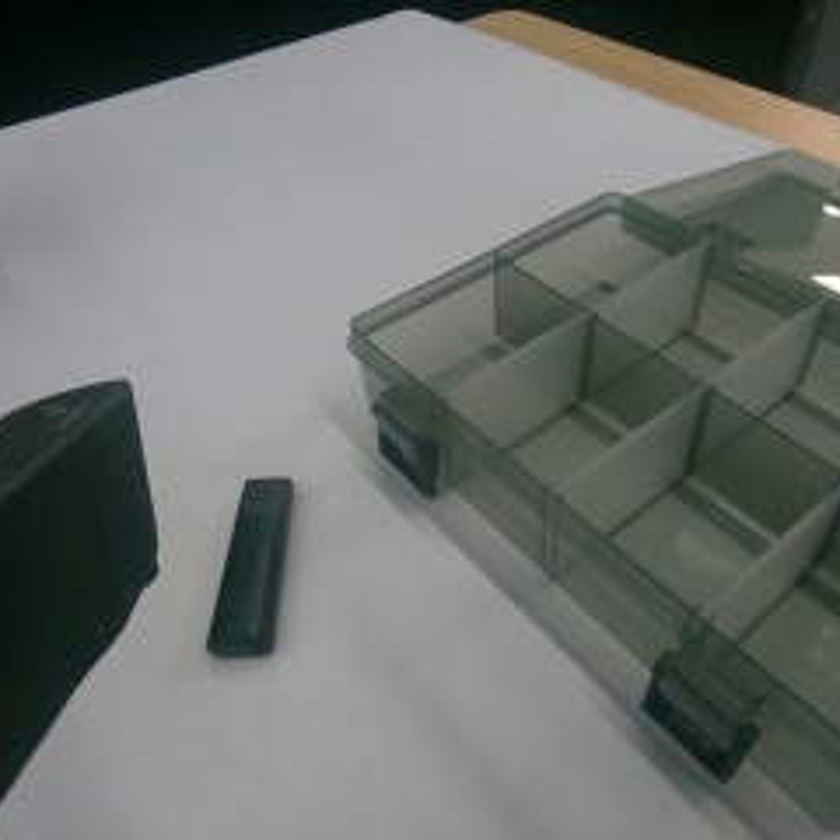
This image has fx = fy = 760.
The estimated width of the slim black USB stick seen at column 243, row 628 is 17 millimeters.
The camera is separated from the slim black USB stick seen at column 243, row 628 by 211 millimeters.
